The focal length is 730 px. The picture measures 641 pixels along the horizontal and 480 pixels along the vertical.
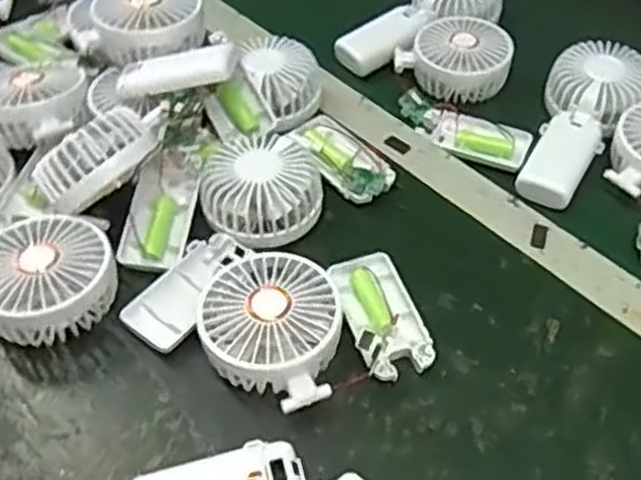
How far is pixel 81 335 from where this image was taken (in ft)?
1.57

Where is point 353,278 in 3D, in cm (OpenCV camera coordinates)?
(2.4, 2.7, 50.2)

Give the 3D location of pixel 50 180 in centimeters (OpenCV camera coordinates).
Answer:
(-18.4, -4.1, 50.8)

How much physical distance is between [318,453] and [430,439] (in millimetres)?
68

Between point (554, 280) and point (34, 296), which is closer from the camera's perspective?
point (34, 296)

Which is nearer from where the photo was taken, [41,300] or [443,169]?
[41,300]

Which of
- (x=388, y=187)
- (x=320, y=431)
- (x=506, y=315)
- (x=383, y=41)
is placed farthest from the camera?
(x=383, y=41)

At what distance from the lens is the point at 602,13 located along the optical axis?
1141 millimetres

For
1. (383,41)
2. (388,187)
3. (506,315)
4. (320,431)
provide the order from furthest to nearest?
1. (383,41)
2. (388,187)
3. (506,315)
4. (320,431)

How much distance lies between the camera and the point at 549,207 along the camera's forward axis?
22.40 inches

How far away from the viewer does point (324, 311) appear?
452 mm

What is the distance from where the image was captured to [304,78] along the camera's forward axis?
0.62m

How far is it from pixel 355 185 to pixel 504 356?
0.566 ft

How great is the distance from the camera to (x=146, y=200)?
1.748 ft

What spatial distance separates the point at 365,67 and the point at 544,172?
0.21 meters

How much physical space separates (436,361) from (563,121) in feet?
0.88

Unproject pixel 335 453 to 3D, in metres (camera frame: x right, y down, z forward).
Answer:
(0.009, 0.126, 0.425)

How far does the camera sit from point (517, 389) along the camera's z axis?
452 mm

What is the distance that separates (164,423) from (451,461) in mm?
174

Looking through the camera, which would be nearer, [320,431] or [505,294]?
[320,431]

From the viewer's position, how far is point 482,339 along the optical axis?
18.82 inches

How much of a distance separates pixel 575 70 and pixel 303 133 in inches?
9.78

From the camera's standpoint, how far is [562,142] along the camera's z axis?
1.966 ft
